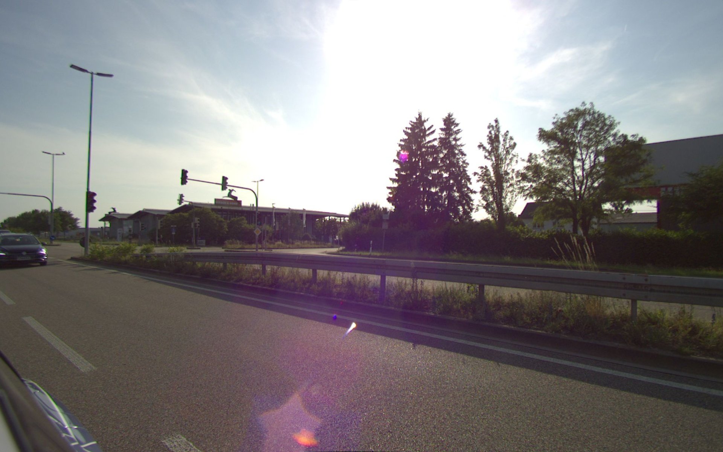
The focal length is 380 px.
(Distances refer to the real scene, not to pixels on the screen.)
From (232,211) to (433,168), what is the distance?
4744 centimetres

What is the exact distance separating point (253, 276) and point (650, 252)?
24.1m

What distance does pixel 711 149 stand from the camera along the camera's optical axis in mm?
27837

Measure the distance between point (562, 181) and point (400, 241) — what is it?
1440 cm

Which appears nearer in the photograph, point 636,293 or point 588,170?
point 636,293

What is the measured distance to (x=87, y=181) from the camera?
69.8 ft

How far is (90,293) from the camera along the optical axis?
9360mm

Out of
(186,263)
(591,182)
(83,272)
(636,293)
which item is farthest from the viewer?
(591,182)

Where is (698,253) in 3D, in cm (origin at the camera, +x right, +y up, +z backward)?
(1931, -159, -2117)

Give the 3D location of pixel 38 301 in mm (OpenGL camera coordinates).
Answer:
(-7007, -1658, -8287)

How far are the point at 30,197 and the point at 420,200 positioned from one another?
146 feet

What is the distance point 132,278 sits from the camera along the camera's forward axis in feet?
40.3

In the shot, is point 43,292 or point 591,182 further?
point 591,182

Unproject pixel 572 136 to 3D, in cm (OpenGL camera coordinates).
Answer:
(1515, 600, -2624)

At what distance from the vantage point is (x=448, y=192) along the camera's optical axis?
4280 cm

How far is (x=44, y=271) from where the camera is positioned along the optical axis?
15280 millimetres

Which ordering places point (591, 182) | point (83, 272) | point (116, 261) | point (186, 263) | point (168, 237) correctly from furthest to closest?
1. point (168, 237)
2. point (591, 182)
3. point (116, 261)
4. point (83, 272)
5. point (186, 263)

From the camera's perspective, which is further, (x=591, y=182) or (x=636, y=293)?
(x=591, y=182)

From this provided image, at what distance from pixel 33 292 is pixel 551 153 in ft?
93.1

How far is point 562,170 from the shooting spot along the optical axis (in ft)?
90.4

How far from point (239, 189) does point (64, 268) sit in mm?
17345

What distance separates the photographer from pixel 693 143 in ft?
93.5

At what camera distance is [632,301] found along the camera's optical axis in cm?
495
